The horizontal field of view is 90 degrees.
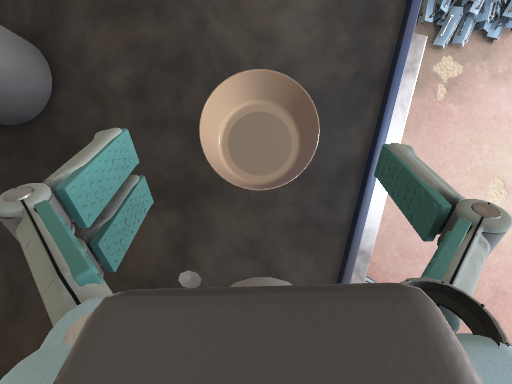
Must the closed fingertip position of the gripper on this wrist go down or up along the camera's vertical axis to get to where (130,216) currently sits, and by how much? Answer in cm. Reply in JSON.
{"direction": "down", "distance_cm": 2.6}

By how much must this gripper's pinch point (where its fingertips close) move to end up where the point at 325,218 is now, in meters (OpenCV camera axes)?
(0.065, 0.040, 0.115)

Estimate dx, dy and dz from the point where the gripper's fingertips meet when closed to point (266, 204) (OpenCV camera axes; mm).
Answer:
(9, 27, 116)

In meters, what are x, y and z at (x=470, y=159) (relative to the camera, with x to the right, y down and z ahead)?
(0.986, -0.149, 1.180)

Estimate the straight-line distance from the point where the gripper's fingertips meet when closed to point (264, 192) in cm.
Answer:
11.6

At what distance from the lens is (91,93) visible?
24.6 centimetres

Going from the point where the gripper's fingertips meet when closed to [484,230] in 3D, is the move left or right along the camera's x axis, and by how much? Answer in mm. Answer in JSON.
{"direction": "right", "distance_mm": 69}

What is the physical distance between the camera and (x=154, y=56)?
24.4 cm

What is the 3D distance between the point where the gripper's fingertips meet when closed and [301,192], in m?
0.123

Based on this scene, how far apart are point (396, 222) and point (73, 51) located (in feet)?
4.253

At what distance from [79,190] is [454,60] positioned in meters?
1.556

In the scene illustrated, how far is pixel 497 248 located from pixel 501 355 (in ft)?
5.278

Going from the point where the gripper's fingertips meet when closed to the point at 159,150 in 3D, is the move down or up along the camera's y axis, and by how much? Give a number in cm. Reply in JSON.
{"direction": "up", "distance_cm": 2.6}

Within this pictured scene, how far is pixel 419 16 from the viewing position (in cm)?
114.2

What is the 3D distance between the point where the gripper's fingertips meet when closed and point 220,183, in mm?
121

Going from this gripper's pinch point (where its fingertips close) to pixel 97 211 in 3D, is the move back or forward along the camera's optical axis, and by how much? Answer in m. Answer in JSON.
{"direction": "back", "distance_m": 0.035}

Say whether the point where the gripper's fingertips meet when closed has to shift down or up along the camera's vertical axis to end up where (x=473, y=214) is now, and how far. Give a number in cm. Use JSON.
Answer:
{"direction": "down", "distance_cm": 2.2}

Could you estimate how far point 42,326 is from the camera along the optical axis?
0.258 m

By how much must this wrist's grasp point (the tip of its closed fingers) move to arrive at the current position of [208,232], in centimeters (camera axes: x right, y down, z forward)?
(-4.8, 5.4, 11.8)

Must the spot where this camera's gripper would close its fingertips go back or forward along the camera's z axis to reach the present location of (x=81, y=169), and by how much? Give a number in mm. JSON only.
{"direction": "back", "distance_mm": 41}
